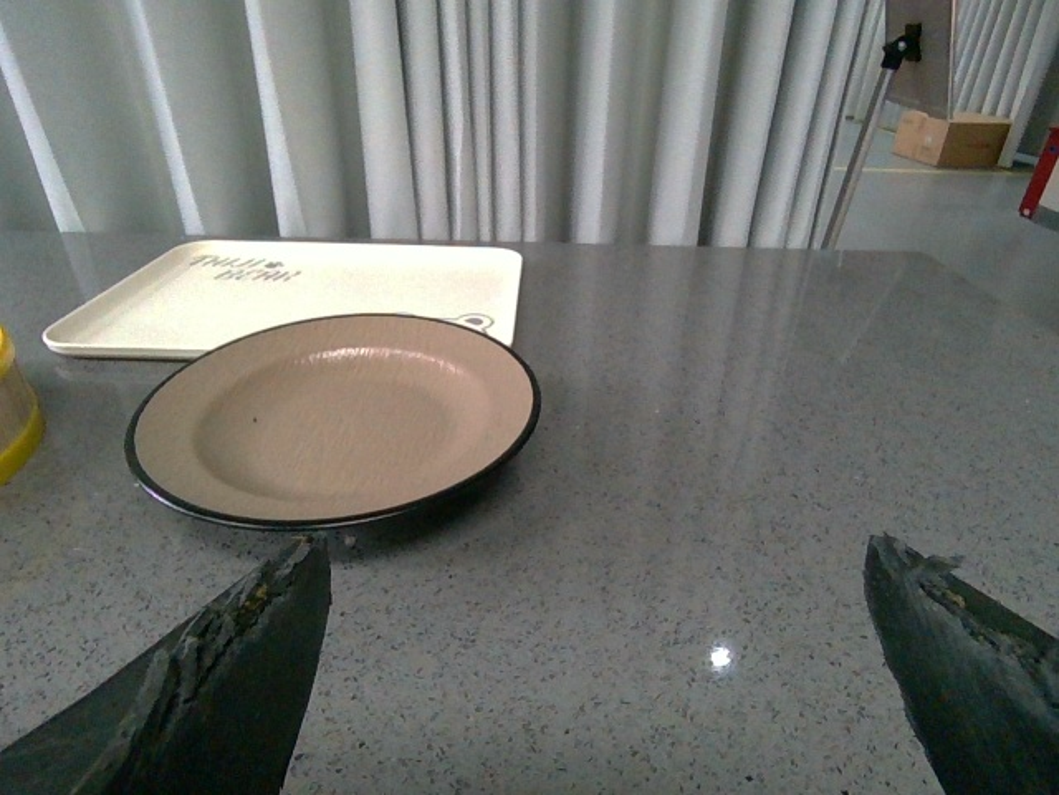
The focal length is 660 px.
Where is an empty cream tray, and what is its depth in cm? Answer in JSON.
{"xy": [283, 290], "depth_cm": 64.4}
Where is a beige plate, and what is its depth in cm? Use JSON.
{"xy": [333, 419], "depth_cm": 41.7}
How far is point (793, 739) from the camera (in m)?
0.253
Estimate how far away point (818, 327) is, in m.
0.606
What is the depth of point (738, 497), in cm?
38.4
